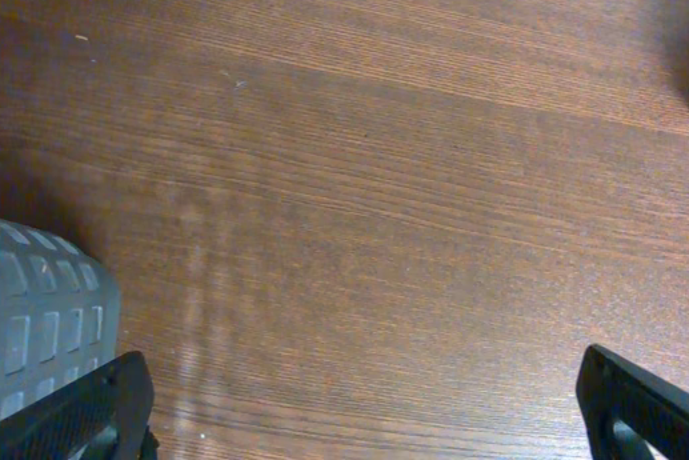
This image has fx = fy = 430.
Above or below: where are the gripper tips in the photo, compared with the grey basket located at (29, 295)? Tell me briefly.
The gripper tips appear below the grey basket located at (29, 295) in the photo.
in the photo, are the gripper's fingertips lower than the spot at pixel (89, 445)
No.
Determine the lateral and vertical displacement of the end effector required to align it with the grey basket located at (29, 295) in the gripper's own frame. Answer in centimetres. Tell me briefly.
Shift 16.3 cm left and 5.1 cm down.
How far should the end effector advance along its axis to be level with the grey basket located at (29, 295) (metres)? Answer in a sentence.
The grey basket located at (29, 295) lies ahead of the gripper tips, along the gripper axis, by 0.099 m.
